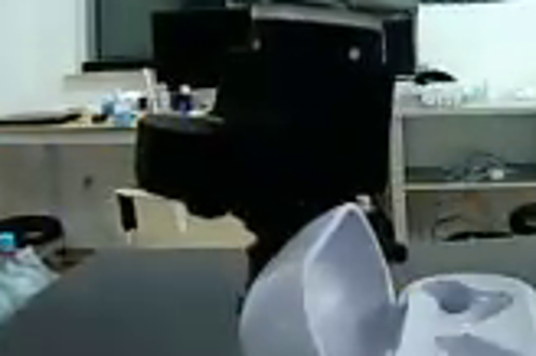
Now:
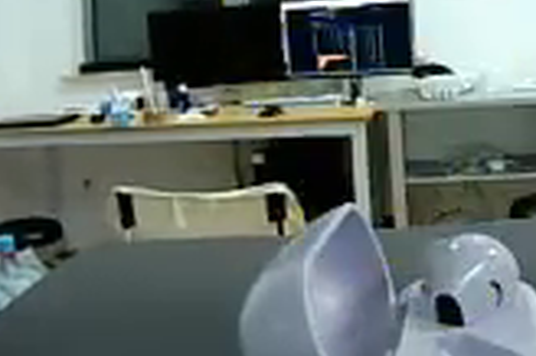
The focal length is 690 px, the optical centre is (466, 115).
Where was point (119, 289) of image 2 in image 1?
[128, 300]
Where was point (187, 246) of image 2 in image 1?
[193, 256]
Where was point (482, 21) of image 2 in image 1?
[484, 30]
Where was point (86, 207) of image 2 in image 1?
[87, 206]
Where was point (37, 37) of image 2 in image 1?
[41, 34]
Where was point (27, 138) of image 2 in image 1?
[29, 136]
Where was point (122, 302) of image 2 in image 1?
[129, 311]
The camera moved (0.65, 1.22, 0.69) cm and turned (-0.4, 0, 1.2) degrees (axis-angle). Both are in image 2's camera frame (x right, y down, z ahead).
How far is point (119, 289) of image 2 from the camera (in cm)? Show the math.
Same point in image 1: (128, 300)
Lens distortion: too large to triangulate
Depth by eye ≈ 53.5 cm
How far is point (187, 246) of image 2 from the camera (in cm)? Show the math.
Same point in image 1: (193, 256)
Lens distortion: too large to triangulate
Depth by eye ≈ 66.5 cm
